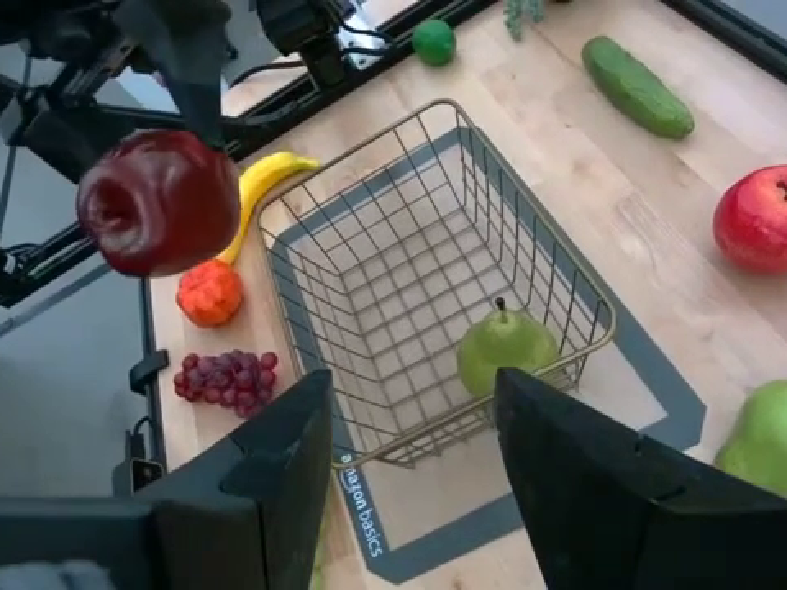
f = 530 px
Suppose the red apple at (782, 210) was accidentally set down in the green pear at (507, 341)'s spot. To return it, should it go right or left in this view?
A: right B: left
A
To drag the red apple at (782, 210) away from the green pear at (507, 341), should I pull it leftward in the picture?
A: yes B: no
B
